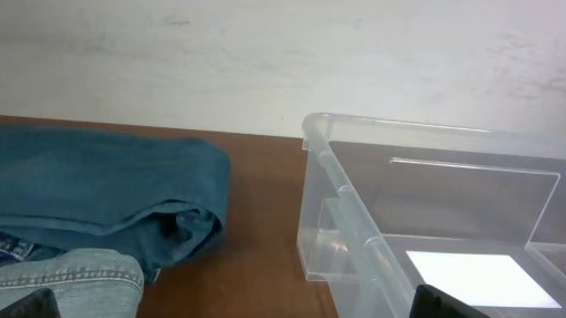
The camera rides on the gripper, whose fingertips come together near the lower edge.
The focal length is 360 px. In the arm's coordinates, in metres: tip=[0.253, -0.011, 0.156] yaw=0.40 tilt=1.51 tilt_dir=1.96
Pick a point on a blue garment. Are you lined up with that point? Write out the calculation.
Blue garment: at (70, 189)
Spot straight below the gripper: below the image
Error right in the image ≈ -0.144 m
Error up in the image ≈ 0.223 m
Image right, in the arm's axes = (cos(yaw), sin(yaw)) = (cos(0.40), sin(0.40)) = (0.921, 0.389)
Image up, in the arm's axes = (-sin(yaw), cos(yaw)) = (-0.389, 0.921)
Move = error right * image right + error up * image up = -0.144 * (0.921, 0.389) + 0.223 * (-0.389, 0.921) = (-0.219, 0.149) m
New position = tip + move = (0.253, -0.011) + (-0.219, 0.149) = (0.034, 0.138) m
Length of the move = sqrt((-0.219)^2 + 0.149^2) = 0.265 m
Lined up (within 0.02 m)? 0.265 >= 0.02, so no
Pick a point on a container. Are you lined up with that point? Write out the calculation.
Container: at (446, 206)
Spot straight below the gripper: below the image
Error right in the image ≈ 0.245 m
Error up in the image ≈ 0.261 m
Image right, in the arm's axes = (cos(yaw), sin(yaw)) = (cos(0.40), sin(0.40)) = (0.921, 0.389)
Image up, in the arm's axes = (-sin(yaw), cos(yaw)) = (-0.389, 0.921)
Move = error right * image right + error up * image up = 0.245 * (0.921, 0.389) + 0.261 * (-0.389, 0.921) = (0.124, 0.336) m
New position = tip + move = (0.253, -0.011) + (0.124, 0.336) = (0.377, 0.325) m
Length of the move = sqrt(0.124^2 + 0.336^2) = 0.358 m
Lined up (within 0.02 m)? 0.358 >= 0.02, so no
